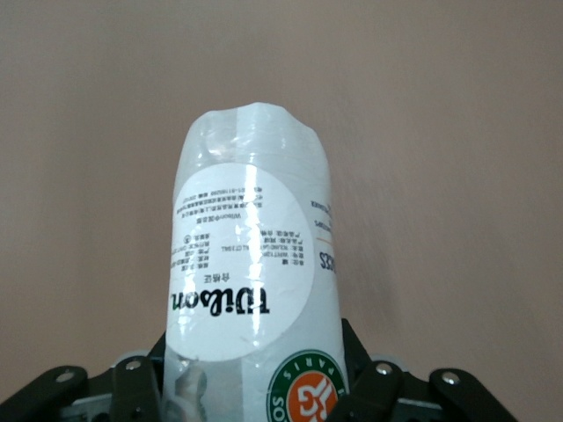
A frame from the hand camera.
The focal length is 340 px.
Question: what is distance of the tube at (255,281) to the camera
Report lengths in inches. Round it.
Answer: 4 inches

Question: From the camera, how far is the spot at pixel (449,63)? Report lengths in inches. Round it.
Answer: 9 inches

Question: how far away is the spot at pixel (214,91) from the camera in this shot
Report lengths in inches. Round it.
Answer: 9 inches

